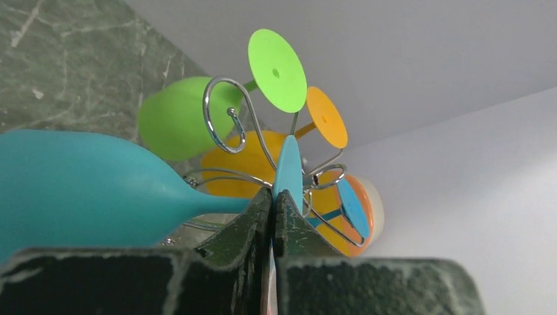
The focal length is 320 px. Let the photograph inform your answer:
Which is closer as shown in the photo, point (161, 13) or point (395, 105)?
point (161, 13)

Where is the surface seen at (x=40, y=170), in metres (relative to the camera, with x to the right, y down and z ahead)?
(-0.113, 0.006, 0.153)

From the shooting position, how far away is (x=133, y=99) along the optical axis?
1.837 ft

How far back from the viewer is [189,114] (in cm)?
30.5

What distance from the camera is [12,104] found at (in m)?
0.398

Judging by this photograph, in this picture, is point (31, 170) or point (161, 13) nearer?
point (31, 170)

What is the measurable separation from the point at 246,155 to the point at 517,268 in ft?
2.494

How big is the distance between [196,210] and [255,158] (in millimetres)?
203

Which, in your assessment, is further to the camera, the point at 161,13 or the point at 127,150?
the point at 161,13

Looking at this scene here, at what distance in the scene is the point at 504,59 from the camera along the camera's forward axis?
0.749 meters

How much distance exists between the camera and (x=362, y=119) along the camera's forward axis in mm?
957

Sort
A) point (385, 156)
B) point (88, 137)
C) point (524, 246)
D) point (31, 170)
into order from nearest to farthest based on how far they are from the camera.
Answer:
point (31, 170) < point (88, 137) < point (524, 246) < point (385, 156)

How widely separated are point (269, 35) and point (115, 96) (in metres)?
0.369

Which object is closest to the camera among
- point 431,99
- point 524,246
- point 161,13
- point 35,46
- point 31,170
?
point 31,170

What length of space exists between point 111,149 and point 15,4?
0.426 m

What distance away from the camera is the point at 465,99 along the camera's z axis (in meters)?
0.883

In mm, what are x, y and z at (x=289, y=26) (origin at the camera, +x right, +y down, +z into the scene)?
(24, -278, 674)

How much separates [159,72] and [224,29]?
165 millimetres

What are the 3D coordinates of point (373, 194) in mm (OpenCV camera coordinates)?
(253, 98, 838)

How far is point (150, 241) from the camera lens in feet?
0.555

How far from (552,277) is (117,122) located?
965mm

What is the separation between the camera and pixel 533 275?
72.1cm

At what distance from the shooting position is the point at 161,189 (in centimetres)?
16.8
